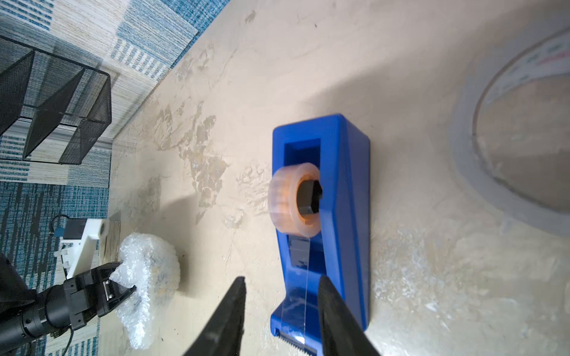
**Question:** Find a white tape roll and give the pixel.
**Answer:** column 460, row 138

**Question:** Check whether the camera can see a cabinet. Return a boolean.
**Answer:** false

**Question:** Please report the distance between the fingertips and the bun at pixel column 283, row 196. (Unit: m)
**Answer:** not in frame

